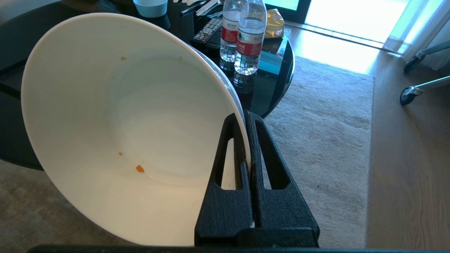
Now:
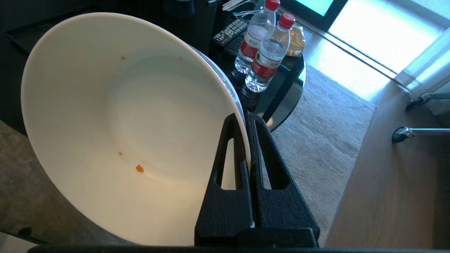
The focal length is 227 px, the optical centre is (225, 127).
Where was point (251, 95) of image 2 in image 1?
[244, 82]
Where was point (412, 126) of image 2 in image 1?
[417, 84]
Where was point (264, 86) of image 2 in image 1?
[254, 68]
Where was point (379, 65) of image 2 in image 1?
[365, 40]
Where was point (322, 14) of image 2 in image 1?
[294, 8]
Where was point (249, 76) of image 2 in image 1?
[237, 62]
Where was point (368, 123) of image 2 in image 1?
[371, 94]
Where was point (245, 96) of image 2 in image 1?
[239, 84]
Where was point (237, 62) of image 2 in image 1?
[222, 52]
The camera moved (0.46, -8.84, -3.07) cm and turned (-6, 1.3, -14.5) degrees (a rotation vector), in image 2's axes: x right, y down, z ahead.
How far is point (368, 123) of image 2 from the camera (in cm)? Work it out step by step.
In image 1: (371, 94)
Lens distortion: small
Without the rotation = (371, 94) rotated by (6, -1.3, 14.5) degrees = (372, 107)
Disparity in y = 107 - 123 = -16 px
Pixels from centre = 107 - 127 = -20 px
Depth = (focal length × move down - pixels from centre × move ahead) / disparity = (227 × (-8.84) - (-20) × (-3.07)) / (-16) = (-2006.68 - 61.4) / (-16) = -2068.08 / (-16) = 129.3 cm
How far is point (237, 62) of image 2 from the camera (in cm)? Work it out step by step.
In image 1: (222, 52)
Lens distortion: small
Without the rotation = (222, 52) rotated by (6, -1.3, 14.5) degrees = (239, 26)
Disparity in y = 26 - 62 = -36 px
Pixels from centre = 26 - 127 = -101 px
Depth = (focal length × move down - pixels from centre × move ahead) / disparity = (227 × (-8.84) - (-101) × (-3.07)) / (-36) = (-2006.68 - 310.07) / (-36) = -2316.75 / (-36) = 64.4 cm
